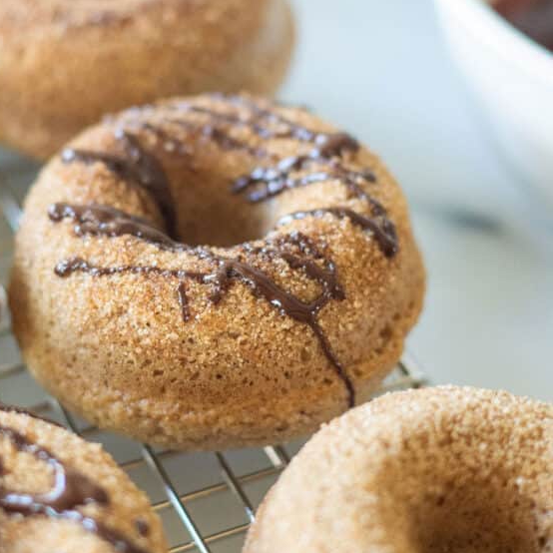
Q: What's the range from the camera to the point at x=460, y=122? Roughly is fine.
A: 49 centimeters.
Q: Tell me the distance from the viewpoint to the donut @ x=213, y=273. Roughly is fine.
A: 37 centimeters.
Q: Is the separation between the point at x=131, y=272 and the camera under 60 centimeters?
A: Yes.
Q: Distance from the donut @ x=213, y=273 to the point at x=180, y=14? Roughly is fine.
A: 9 centimeters.
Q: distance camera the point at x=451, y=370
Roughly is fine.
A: 42 centimeters.
